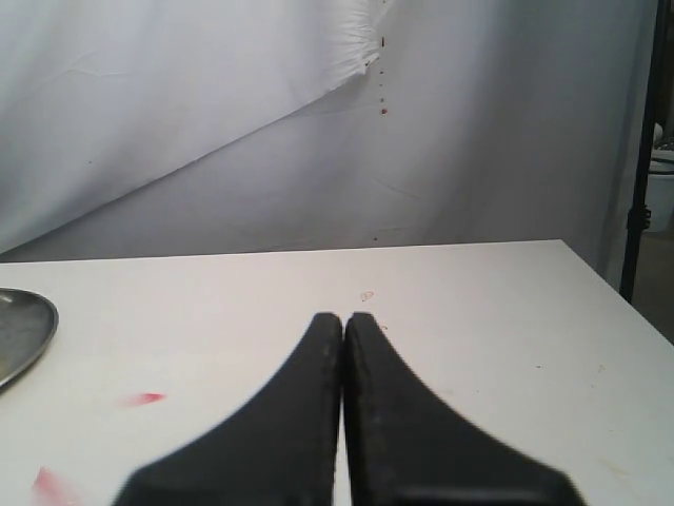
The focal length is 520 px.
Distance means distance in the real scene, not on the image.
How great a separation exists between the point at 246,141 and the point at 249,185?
7.1cm

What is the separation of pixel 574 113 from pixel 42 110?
793 millimetres

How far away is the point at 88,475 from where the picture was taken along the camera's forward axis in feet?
1.187

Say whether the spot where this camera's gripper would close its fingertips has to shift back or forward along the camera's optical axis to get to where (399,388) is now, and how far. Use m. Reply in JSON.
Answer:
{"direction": "back", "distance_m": 0.038}

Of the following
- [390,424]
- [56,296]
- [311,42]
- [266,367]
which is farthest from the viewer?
[311,42]

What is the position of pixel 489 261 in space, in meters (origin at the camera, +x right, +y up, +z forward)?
(0.187, -0.036, 0.633)

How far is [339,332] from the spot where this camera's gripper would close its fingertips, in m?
0.021

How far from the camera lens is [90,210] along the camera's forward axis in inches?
32.32

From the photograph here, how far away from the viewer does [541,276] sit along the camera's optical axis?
0.597 m

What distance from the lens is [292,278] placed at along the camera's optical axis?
60.9 cm

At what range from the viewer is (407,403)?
7.8cm

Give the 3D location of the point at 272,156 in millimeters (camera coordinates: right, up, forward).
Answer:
(-100, 118, 814)

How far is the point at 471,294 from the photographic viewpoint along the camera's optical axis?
22.27 inches

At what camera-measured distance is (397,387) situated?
0.271 feet

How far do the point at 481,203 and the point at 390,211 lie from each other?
0.154 meters

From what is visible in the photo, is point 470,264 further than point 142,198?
No

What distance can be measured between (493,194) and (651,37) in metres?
0.317

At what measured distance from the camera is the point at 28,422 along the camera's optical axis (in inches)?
16.21

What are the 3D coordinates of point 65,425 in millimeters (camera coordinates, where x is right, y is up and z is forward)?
(-209, -150, 407)

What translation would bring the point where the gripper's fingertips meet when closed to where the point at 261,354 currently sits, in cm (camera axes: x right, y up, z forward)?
(-7.0, -8.0, 36.0)

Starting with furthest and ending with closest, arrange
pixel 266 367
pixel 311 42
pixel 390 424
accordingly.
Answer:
pixel 311 42 > pixel 266 367 > pixel 390 424

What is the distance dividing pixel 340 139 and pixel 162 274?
34.4 centimetres

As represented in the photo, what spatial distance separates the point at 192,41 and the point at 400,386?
0.741 meters

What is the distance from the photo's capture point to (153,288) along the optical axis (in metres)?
0.600

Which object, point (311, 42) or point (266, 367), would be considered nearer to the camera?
point (266, 367)

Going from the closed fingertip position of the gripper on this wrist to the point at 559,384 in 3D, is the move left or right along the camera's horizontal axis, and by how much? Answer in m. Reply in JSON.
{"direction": "right", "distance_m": 0.184}

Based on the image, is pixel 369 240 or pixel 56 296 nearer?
pixel 56 296
